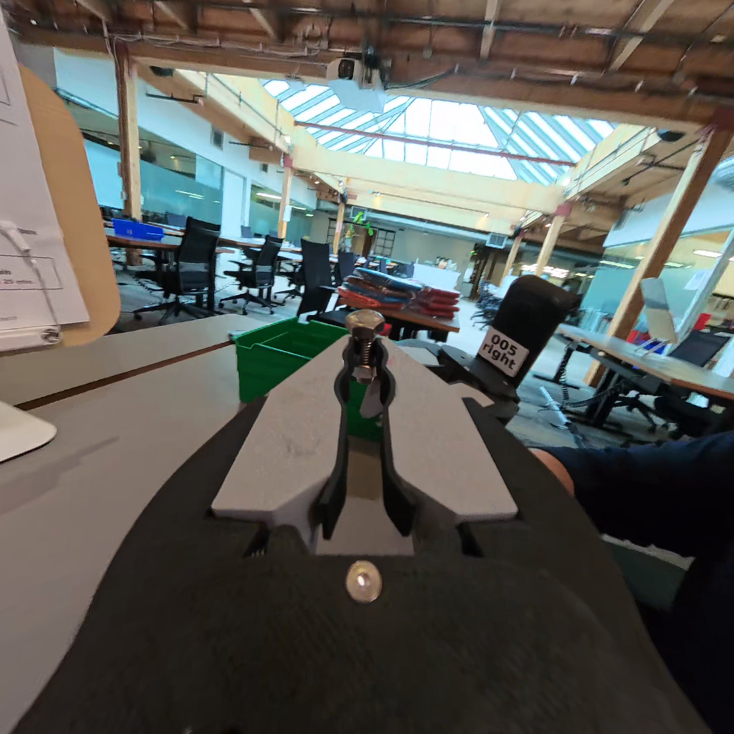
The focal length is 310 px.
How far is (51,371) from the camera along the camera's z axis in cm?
44.1

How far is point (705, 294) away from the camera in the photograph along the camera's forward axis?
396.4 centimetres

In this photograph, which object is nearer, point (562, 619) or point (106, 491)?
point (562, 619)

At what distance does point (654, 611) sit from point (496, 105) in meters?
4.706

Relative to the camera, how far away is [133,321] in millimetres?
2856

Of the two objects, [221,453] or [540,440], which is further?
[540,440]

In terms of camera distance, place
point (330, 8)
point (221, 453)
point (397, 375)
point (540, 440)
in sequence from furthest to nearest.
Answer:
1. point (330, 8)
2. point (540, 440)
3. point (397, 375)
4. point (221, 453)

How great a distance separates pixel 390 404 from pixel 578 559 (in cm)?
5.6

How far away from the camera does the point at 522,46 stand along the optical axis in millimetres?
3089

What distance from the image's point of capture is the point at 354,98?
11.704 feet

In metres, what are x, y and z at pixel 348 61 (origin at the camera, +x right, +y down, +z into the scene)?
(-0.196, -3.172, 3.196)

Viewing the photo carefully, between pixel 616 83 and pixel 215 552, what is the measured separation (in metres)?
4.903

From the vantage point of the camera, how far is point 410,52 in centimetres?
340.8

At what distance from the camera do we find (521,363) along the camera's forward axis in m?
0.254

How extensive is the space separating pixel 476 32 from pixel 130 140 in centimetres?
476.1

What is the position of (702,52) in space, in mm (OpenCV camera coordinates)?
(2998, -2809, 2755)

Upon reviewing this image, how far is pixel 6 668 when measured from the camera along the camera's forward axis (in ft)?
0.543

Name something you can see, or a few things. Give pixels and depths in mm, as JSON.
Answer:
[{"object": "grey table", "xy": [99, 457], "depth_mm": 314}, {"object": "steel bolt", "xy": [364, 341], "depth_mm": 135}, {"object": "green bin", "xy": [278, 357], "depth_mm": 420}]
